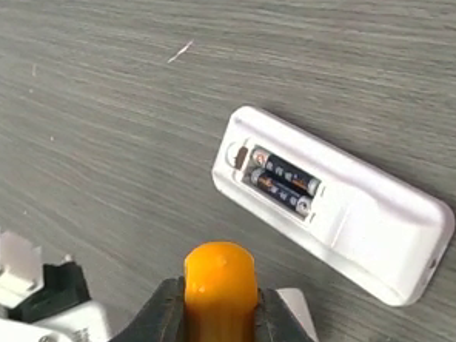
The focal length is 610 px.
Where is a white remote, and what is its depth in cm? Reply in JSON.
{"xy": [378, 230], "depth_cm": 25.5}
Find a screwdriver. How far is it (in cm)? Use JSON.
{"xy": [221, 281], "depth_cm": 12.1}
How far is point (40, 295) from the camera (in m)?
0.20
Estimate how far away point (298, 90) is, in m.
0.31
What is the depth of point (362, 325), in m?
0.28
